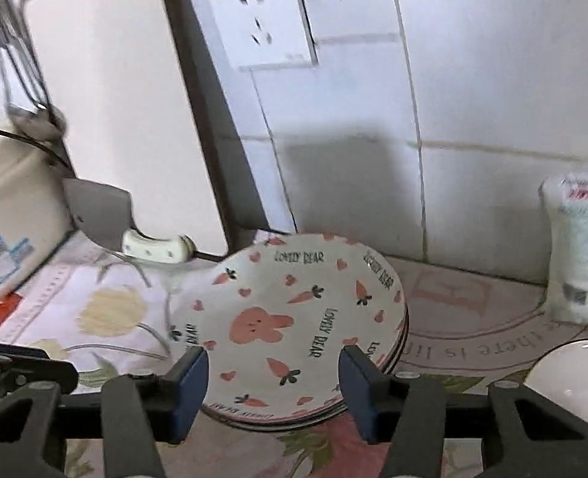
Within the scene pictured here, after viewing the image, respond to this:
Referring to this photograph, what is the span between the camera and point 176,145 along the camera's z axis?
0.46 m

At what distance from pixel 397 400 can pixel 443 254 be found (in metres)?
0.37

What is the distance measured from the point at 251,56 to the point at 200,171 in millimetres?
133

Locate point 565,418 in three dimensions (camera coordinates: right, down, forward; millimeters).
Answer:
(53, 34, 71)

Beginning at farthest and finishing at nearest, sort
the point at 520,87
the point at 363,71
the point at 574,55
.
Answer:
the point at 363,71, the point at 520,87, the point at 574,55

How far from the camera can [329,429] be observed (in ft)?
1.08

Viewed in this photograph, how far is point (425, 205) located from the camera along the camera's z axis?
413 mm

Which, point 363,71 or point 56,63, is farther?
point 56,63

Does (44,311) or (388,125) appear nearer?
(388,125)

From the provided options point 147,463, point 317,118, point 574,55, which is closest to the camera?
point 147,463

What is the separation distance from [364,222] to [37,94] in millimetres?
478

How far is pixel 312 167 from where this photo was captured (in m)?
0.45

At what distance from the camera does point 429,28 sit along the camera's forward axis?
0.997ft

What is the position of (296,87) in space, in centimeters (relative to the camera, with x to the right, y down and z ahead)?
(0.3, -13.7, 39.8)

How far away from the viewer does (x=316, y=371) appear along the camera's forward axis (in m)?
0.35

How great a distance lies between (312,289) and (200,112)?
203mm

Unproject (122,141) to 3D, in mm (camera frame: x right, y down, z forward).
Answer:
(-201, -117, 502)

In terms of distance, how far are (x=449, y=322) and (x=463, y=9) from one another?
0.26m

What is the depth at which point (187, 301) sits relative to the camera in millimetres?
413

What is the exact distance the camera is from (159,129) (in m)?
0.46

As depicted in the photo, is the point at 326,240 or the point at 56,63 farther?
the point at 56,63

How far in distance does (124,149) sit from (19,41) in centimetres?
25.6

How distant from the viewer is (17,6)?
489mm
